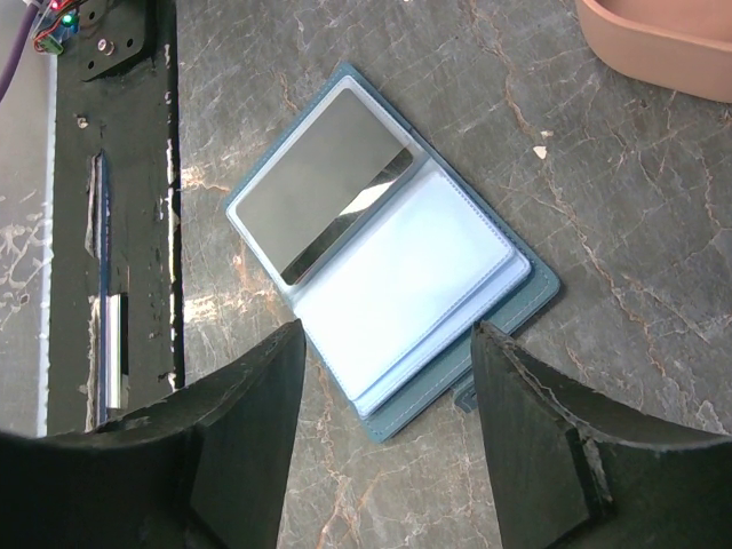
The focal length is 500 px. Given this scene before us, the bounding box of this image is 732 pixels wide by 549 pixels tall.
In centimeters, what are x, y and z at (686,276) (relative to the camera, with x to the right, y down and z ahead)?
(11.5, 0.1, 17.0)

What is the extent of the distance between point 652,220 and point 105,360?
307mm

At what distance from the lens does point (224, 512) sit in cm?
8.0

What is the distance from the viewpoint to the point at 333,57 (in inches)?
10.36

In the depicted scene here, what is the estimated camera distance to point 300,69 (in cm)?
27.3

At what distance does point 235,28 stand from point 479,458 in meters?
0.278

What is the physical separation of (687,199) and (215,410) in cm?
17.5

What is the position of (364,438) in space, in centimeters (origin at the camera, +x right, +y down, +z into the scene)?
(0.0, 7.4, 22.2)

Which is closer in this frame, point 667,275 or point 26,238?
point 667,275

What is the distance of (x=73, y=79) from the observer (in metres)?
0.374

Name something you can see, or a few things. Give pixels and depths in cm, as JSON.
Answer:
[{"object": "shiny grey card", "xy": [323, 189], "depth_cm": 23.7}, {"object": "teal card holder", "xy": [395, 269], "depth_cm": 21.4}]

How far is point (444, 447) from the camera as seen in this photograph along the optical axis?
0.204 metres

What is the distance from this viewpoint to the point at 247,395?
0.303 ft

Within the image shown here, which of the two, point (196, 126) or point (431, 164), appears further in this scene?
point (196, 126)

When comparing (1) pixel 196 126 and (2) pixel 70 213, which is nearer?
(1) pixel 196 126

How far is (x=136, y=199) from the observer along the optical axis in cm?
32.2

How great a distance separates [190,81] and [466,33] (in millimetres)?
181

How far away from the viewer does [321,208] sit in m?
0.236
